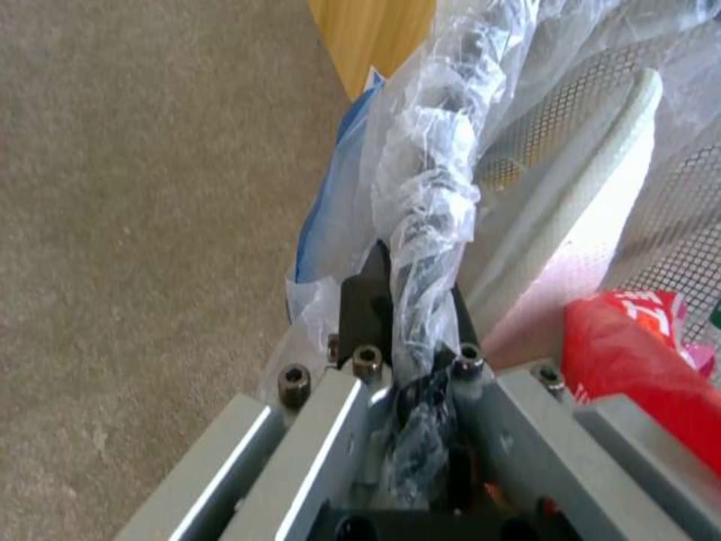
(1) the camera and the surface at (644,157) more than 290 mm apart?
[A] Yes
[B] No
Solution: B
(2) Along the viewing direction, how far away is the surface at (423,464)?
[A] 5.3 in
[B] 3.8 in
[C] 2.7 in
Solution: B
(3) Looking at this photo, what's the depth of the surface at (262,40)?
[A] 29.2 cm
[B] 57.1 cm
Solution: B
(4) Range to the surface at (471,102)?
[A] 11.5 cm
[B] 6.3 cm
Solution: A
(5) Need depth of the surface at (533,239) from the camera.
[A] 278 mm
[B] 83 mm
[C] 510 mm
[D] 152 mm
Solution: D
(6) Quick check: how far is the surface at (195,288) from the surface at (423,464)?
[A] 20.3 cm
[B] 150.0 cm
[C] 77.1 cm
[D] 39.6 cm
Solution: D
